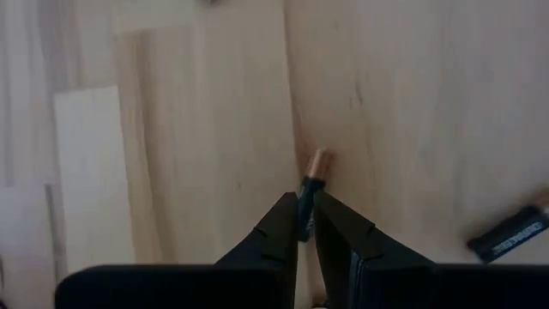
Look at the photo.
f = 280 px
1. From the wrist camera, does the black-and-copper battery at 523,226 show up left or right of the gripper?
right
